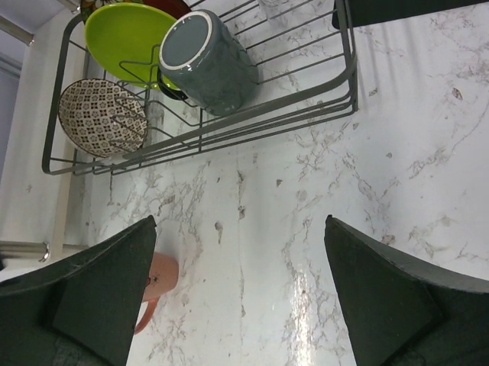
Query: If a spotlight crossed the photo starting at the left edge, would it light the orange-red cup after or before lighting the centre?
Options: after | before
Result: before
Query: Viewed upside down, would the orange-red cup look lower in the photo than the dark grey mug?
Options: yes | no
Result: no
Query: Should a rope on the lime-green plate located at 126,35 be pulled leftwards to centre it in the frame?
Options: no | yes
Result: no
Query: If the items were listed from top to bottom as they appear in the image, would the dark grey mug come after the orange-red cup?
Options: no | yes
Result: no
